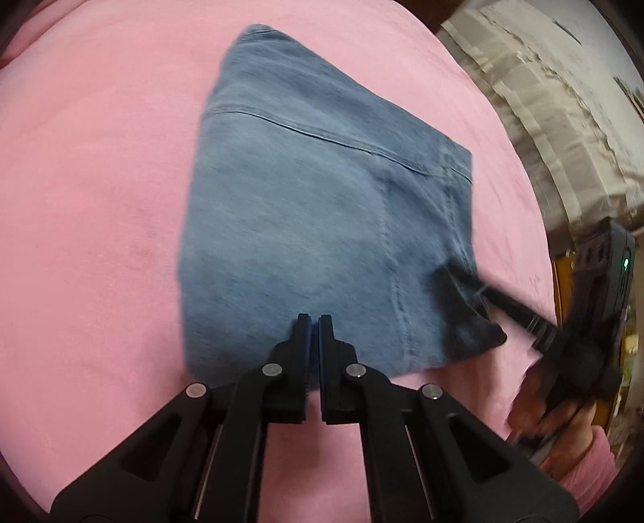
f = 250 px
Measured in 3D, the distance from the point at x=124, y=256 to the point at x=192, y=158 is 0.078 metres.
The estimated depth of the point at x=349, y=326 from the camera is 0.151 metres.
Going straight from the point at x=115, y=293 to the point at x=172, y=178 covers 0.081 metres.
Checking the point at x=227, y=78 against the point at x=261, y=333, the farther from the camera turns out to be the point at x=227, y=78.
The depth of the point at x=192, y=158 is 0.140 metres.
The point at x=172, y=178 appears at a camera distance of 0.133 metres.
